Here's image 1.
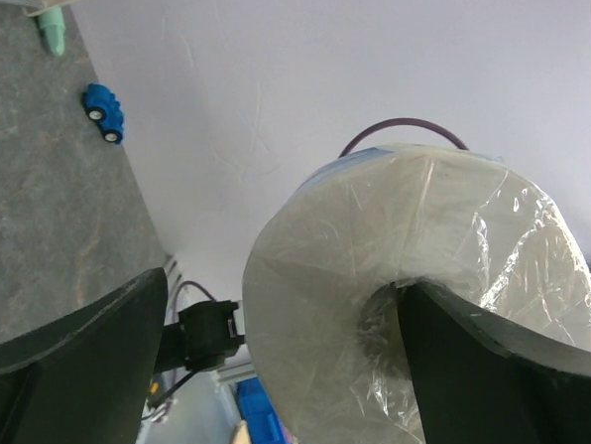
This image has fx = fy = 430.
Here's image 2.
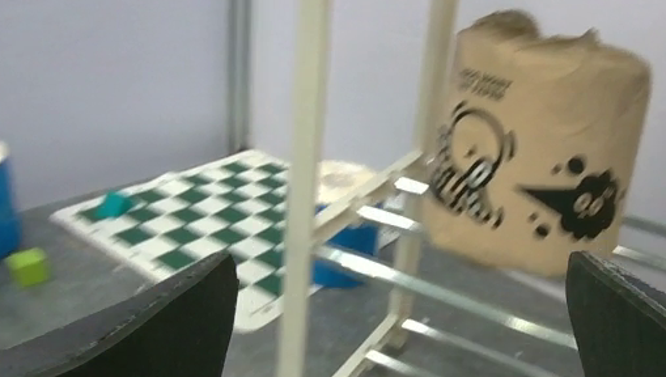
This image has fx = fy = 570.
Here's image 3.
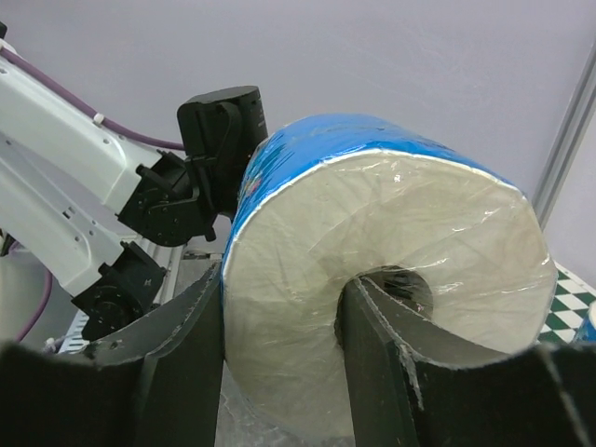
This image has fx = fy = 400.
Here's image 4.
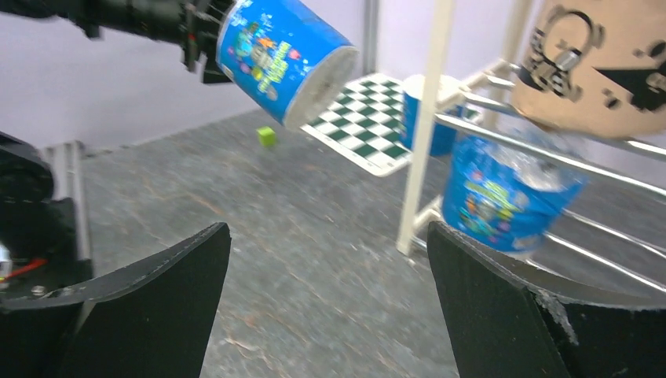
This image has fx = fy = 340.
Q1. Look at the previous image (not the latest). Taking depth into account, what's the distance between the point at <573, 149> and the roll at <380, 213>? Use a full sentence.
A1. The distance of the point at <573, 149> from the roll at <380, 213> is about 82.8cm.

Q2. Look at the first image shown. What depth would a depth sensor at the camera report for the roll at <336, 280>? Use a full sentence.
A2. The estimated depth of the roll at <336, 280> from the camera is 13.2cm.

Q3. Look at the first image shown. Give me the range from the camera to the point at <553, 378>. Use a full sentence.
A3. As far as I can tell, the point at <553, 378> is 6.2cm from the camera.

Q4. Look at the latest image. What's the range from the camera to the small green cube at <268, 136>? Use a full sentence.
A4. The image puts the small green cube at <268, 136> at a depth of 62.7cm.

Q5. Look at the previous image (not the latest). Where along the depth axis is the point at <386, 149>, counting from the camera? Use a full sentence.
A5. From where the picture was taken, the point at <386, 149> is about 10.9cm away.

